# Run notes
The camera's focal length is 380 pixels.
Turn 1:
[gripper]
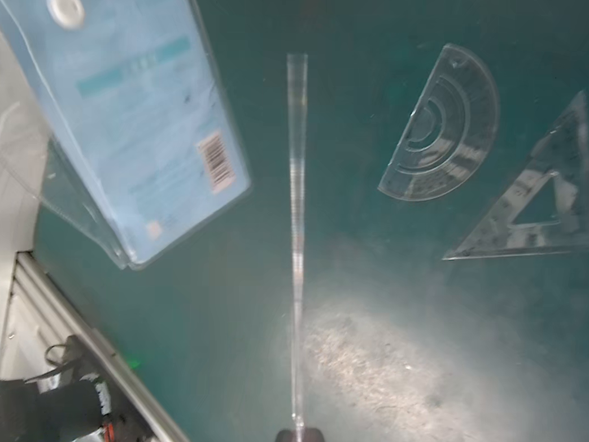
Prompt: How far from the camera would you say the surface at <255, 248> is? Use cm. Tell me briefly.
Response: Roughly 35.4 cm from the viewpoint.

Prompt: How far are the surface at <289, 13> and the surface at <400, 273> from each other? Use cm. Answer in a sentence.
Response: That's roughly 23.0 cm.

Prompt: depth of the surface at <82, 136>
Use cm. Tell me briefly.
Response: 16.3 cm from the camera.

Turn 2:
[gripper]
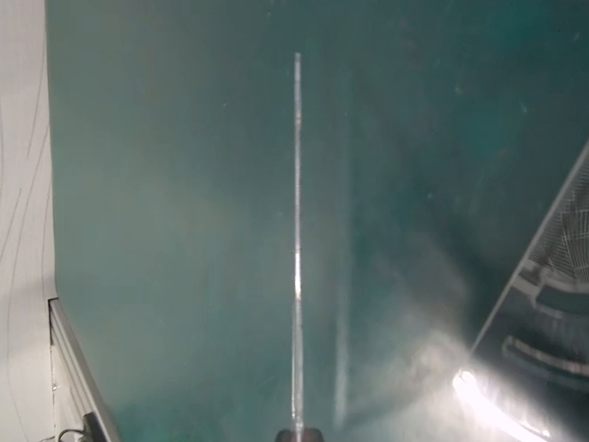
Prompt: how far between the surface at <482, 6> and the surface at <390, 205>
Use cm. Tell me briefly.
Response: Just about 5.5 cm.

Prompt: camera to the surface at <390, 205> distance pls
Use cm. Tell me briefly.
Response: Around 12.3 cm.

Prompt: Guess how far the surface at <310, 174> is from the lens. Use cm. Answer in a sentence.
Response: The depth is 14.9 cm.

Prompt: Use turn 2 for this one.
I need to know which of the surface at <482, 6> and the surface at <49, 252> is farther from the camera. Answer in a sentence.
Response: The surface at <49, 252> is the more distant one.

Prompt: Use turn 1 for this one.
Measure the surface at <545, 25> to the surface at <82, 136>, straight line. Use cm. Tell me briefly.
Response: Straight line: 26.2 cm.

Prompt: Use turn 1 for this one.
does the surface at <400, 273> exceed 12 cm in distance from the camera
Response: yep

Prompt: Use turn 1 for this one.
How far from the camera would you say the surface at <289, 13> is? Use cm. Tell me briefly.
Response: Depth: 34.0 cm.

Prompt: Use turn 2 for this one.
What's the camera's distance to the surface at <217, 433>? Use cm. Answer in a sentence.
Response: It's 22.2 cm away.

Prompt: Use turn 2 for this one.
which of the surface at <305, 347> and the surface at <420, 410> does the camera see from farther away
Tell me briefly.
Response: Probably the surface at <305, 347>.

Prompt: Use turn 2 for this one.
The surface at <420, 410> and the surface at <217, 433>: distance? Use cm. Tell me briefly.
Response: About 14.7 cm, straight-line.

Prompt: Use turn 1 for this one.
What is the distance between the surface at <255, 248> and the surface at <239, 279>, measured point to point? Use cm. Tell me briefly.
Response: Around 3.3 cm, point to point.

